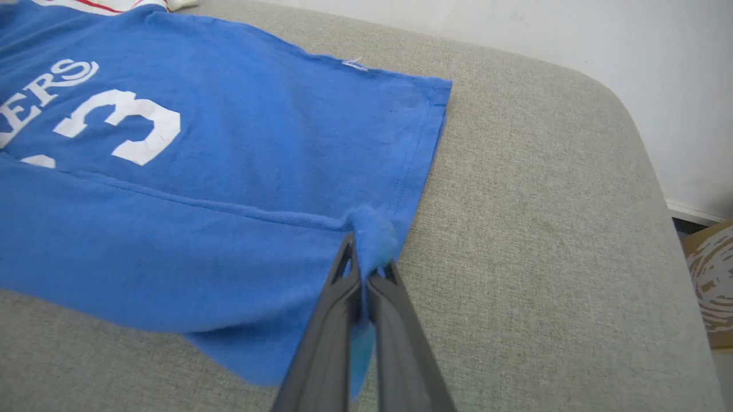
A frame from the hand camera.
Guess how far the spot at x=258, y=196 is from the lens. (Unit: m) roughly 0.171 metres
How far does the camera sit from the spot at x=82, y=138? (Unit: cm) roughly 18.4 centimetres
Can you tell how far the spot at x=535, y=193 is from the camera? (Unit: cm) roughly 20.9 centimetres
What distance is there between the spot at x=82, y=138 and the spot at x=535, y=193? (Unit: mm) roughly 324 millimetres
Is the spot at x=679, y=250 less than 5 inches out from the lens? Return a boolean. false
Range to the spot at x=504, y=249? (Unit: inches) roughly 7.2 inches
